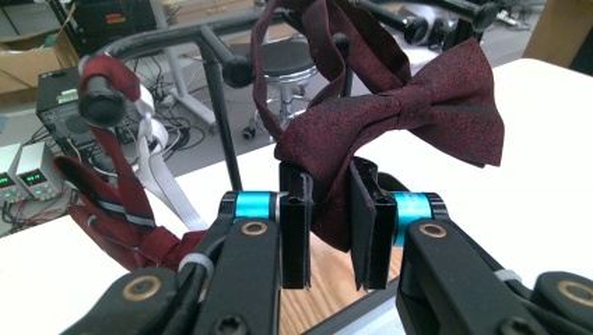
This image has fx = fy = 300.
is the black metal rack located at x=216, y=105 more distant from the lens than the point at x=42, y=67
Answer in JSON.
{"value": false}
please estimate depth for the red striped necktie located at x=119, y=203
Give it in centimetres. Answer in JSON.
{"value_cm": 15.4}
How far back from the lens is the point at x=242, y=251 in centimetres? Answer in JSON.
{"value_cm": 6.2}
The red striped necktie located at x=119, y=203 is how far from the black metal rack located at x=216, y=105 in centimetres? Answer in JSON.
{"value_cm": 7.2}
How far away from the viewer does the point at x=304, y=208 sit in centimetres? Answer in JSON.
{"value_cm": 7.9}
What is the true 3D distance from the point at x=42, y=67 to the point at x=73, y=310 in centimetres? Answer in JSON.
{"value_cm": 209.8}
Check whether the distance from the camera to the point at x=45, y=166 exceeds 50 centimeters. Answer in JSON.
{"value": true}
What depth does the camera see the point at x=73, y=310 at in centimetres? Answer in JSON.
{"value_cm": 23.4}
